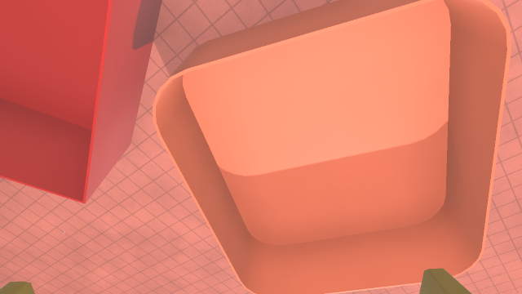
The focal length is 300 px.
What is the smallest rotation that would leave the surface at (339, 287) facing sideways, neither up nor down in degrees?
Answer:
0
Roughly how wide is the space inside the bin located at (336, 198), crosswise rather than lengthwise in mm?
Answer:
185
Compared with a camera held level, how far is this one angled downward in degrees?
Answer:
57
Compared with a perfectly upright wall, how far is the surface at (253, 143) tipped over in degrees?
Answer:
90
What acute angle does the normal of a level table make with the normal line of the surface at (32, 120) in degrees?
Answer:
90
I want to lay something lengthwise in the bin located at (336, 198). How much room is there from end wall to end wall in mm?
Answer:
212
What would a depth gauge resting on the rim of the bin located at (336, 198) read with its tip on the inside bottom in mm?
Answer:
57
